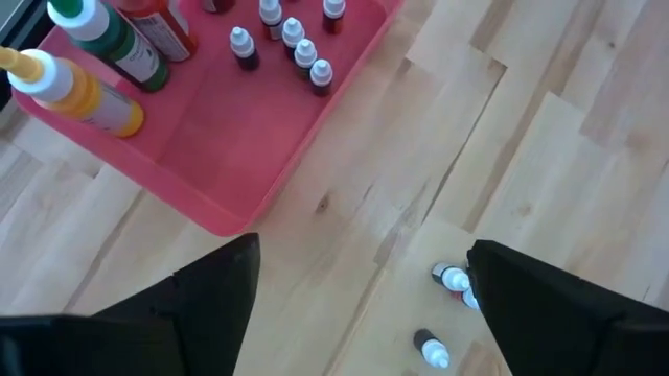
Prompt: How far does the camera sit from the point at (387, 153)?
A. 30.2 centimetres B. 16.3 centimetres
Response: A

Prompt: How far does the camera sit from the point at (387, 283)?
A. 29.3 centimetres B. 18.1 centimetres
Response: A

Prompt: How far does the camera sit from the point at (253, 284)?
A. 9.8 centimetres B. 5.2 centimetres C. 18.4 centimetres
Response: A

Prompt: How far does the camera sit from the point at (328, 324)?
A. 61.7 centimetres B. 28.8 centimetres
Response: B

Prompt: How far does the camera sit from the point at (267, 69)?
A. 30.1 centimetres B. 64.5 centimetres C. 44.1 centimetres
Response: A

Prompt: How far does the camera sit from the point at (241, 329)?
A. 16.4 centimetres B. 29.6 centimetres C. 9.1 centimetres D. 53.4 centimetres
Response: C

